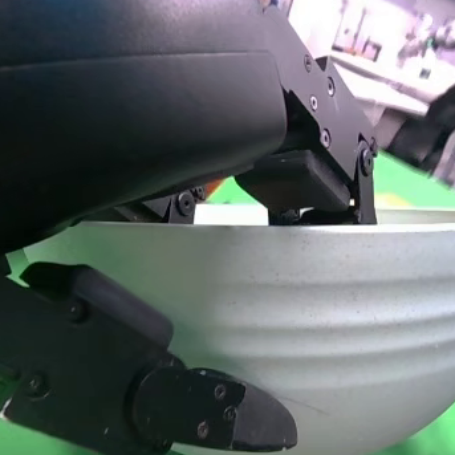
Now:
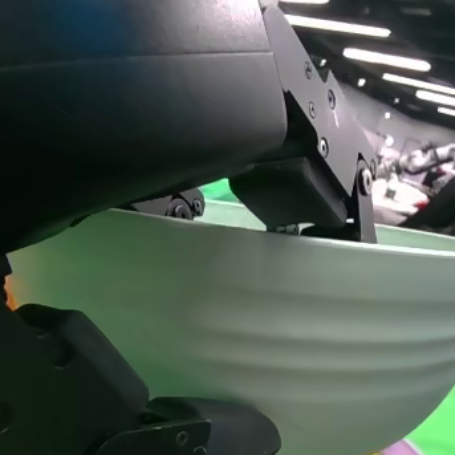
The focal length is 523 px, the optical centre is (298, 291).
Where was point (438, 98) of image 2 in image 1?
out of view
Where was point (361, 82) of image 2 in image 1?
out of view
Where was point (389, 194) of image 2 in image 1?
[423, 73]
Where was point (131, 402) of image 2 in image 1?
on the gripper
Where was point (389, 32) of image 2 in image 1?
out of view
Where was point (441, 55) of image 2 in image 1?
out of view
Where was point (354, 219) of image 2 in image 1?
on the gripper
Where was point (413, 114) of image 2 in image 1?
out of view
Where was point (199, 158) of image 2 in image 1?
on the gripper
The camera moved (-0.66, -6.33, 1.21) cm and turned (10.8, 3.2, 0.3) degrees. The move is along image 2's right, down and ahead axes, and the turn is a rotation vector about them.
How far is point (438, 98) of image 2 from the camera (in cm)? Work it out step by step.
Match in image 1: out of view, so can't triangulate
Depth ≈ 487.5 cm
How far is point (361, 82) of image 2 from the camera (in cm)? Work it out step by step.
Match in image 1: out of view, so can't triangulate
Depth ≈ 490.9 cm
